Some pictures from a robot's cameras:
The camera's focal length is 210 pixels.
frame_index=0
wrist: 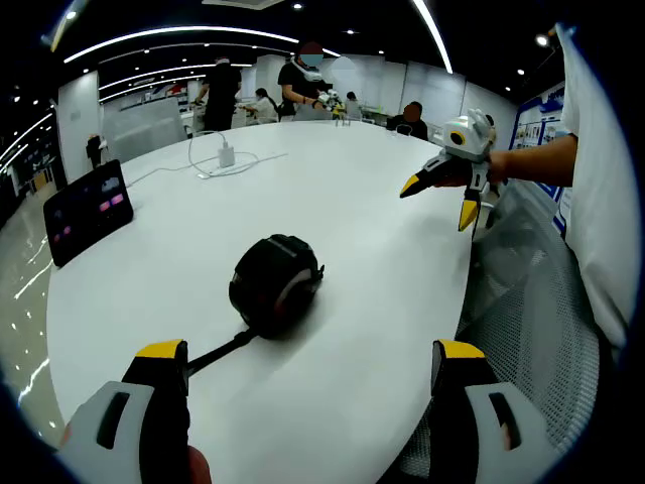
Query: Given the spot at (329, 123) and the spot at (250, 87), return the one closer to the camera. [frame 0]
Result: spot at (329, 123)
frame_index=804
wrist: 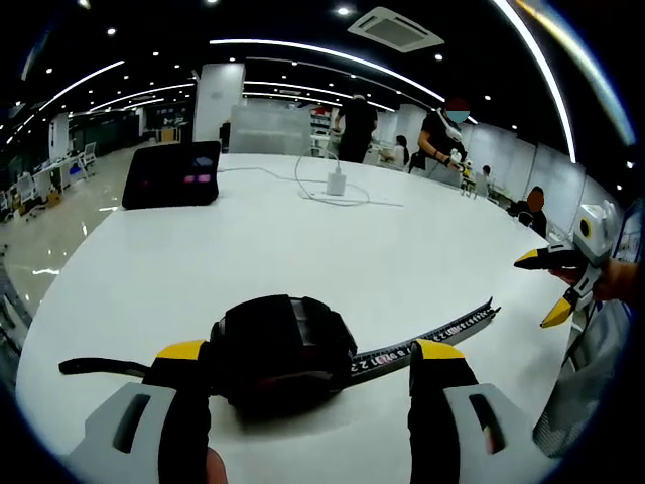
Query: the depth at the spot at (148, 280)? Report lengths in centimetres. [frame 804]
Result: 20.0
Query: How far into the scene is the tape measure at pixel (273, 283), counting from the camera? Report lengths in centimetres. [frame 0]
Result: 15.5
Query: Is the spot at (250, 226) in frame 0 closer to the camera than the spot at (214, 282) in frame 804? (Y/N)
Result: N
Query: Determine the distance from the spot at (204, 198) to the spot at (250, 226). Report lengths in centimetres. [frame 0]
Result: 15.3
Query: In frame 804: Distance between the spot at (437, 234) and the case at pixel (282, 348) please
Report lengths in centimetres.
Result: 48.2
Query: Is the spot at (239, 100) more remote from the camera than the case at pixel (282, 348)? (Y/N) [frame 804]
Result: Y
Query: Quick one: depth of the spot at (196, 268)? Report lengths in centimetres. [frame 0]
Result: 25.5
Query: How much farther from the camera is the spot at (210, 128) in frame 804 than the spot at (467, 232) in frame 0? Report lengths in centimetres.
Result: 360.3
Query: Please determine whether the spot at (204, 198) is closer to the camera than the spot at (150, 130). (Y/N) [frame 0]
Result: Y
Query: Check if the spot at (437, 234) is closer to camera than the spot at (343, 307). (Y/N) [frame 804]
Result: N
